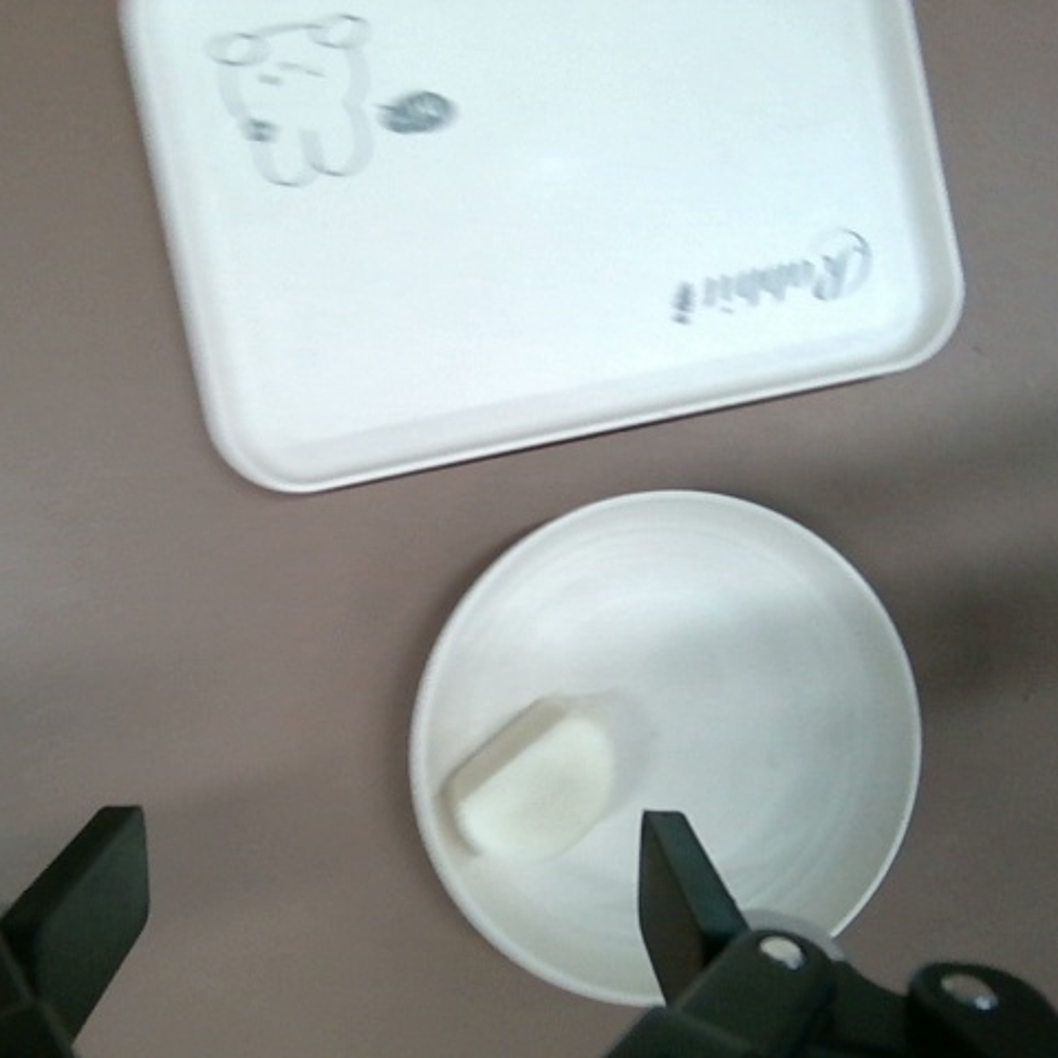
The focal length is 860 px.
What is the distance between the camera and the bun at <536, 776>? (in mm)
311 millimeters
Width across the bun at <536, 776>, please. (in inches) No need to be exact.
3 inches
